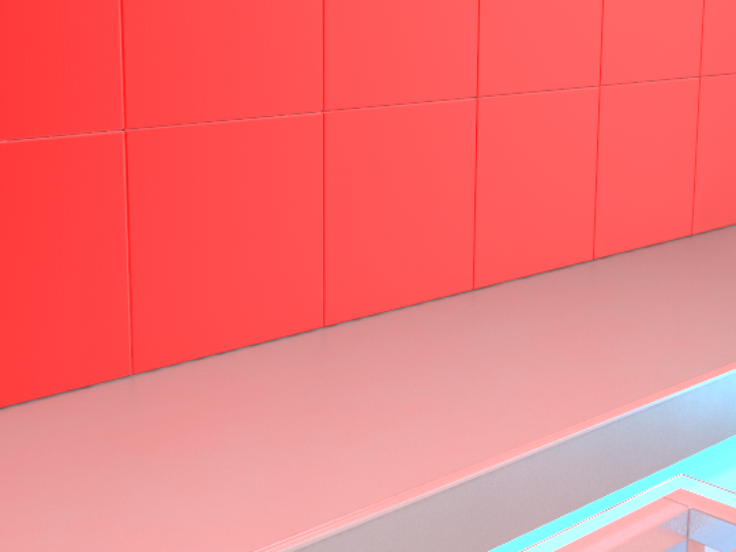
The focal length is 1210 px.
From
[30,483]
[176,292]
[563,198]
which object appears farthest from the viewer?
[563,198]

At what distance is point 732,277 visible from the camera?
3.27m

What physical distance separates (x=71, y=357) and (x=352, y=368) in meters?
0.56

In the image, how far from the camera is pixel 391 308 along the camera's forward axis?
9.65 feet

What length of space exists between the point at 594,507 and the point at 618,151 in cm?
130

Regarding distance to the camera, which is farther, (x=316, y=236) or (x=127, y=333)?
(x=316, y=236)

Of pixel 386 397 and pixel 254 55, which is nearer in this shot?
pixel 386 397

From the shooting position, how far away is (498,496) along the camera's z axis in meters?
2.06

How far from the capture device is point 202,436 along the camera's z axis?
7.12ft

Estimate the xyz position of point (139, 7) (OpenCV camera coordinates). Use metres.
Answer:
(-0.44, -0.52, 2.33)

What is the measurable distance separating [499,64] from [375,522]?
1514 mm

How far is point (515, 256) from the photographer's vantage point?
3217 millimetres

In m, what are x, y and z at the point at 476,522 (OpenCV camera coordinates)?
(0.18, 0.41, 2.03)

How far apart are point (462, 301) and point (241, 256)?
663 millimetres

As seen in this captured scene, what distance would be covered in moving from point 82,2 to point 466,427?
1060 mm

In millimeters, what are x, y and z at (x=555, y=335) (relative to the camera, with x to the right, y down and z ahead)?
(426, 136, 2747)

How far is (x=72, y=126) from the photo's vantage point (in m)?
2.29

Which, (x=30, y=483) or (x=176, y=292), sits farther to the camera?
(x=176, y=292)

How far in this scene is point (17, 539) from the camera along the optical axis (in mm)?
1795

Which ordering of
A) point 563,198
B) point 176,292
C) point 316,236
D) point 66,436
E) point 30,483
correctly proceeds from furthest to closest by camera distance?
point 563,198
point 316,236
point 176,292
point 66,436
point 30,483

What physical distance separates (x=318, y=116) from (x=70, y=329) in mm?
718

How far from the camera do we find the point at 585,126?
131 inches

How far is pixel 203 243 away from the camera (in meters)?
2.54
